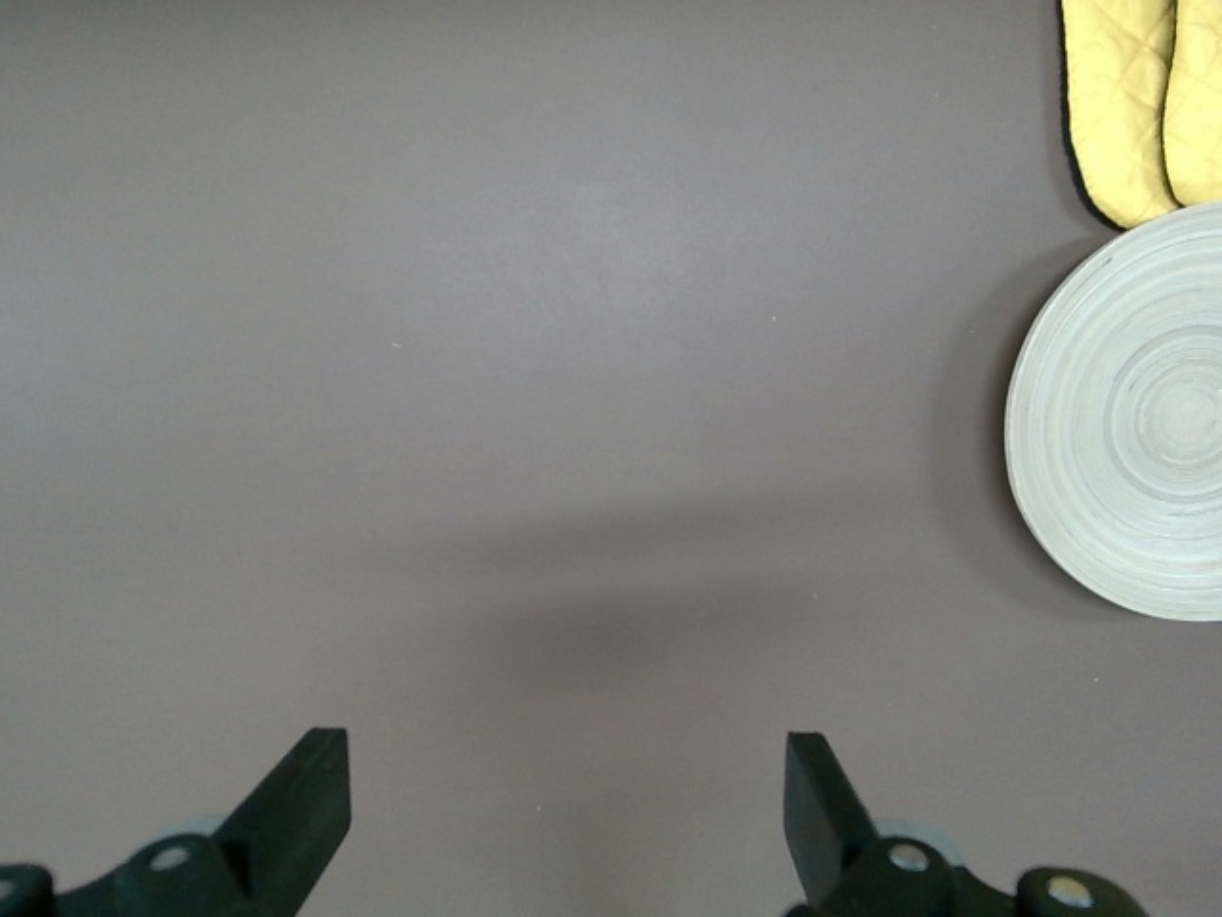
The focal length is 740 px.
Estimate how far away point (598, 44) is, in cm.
51.3
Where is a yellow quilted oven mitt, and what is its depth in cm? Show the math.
Location: (1117, 39)
Edge pixels: (1067, 113), (1162, 113)
Apparent size = 1162 - 1067 = 95 px
Physical size: about 6.8 cm
Distance = focal length * physical size / apparent size = 740 * 6.8 / 95 = 53.0 cm
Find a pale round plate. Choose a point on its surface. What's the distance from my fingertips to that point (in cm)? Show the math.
Where the fingertips would meet: at (570, 746), depth: about 16.4 cm
Pale round plate: at (1114, 409), depth: about 54.2 cm
Ahead = object depth - fingertip depth = 54.2 - 16.4 = 37.8 cm
Right of the fingertips: about 37.8 cm
Down from the fingertips: about -10.4 cm
Total distance = sqrt(ahead^2 + right^2 + down^2) = sqrt(37.8^2 + 37.8^2 + (-10.4)^2) = 54.5 cm
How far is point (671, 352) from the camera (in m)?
0.55
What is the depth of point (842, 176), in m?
0.53
